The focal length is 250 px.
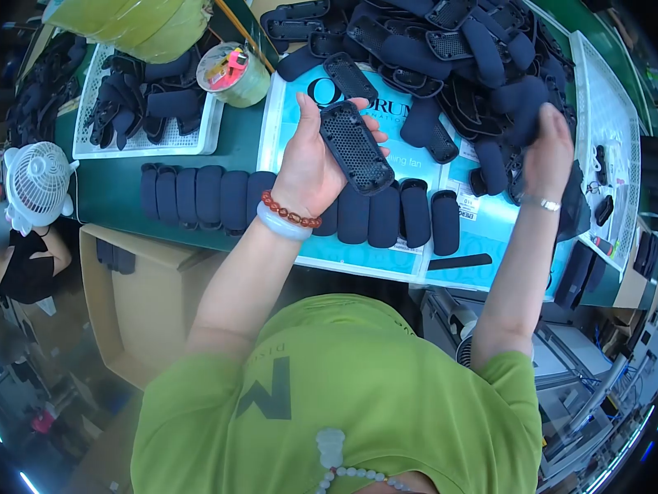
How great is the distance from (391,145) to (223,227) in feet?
1.112

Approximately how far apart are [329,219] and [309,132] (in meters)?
0.213

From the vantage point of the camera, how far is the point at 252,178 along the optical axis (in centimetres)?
41.6

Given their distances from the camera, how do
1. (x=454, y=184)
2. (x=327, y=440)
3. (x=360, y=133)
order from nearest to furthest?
(x=327, y=440), (x=360, y=133), (x=454, y=184)

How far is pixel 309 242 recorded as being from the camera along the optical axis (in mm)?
458

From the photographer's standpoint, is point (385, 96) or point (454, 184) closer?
point (385, 96)

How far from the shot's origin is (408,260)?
466 millimetres

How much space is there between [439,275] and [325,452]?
0.416 m

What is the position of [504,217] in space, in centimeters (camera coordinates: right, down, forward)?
(37.0, -6.1, 43.5)

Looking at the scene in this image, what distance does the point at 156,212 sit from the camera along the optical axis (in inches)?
17.00

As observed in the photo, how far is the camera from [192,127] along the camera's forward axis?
0.355 meters

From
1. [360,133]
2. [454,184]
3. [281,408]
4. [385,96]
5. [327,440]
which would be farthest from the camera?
[454,184]

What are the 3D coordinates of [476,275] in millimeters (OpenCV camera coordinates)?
(311, 59, 460)

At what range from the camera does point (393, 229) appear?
42.6cm

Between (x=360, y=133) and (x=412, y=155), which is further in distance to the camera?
(x=412, y=155)

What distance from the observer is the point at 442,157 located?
15.37 inches

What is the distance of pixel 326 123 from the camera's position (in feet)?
0.822

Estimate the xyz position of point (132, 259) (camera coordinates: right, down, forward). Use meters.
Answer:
(-0.540, 0.034, 0.537)

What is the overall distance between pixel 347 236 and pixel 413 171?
0.166m

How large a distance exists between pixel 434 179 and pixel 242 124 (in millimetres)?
362

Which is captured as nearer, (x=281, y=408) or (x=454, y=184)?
(x=281, y=408)

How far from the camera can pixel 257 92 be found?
0.317 meters

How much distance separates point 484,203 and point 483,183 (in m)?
0.051
